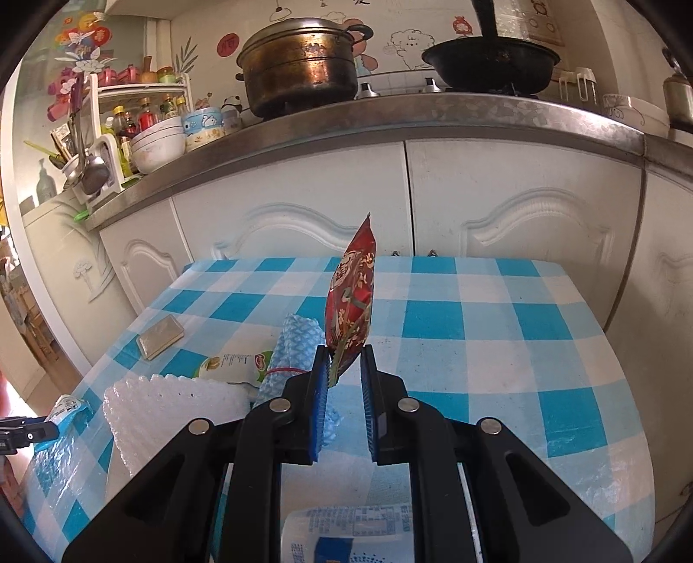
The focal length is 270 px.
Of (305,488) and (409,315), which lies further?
(409,315)

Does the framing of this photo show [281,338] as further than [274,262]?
No

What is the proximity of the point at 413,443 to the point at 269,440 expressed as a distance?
0.130ft

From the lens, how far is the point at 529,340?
0.20 meters

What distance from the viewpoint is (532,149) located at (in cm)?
24.9

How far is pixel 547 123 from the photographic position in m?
0.21

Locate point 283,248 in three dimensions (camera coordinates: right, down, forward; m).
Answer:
(-0.104, -0.060, 0.414)

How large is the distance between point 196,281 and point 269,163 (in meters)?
0.23

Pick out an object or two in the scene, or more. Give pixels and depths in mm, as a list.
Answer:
- red snack wrapper (352, 298): 116 mm
- table (497, 328): 218 mm

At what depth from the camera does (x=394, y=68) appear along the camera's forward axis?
0.61 meters

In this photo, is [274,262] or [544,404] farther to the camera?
[274,262]

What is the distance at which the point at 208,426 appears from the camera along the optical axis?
65mm

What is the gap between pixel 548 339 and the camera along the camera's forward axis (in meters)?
0.19

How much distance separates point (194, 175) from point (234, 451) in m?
0.42

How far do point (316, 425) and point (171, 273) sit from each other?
59.0cm

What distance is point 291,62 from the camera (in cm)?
37.0

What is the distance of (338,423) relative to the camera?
16.7 centimetres

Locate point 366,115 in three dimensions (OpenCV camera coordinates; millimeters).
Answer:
(20, -196, 261)
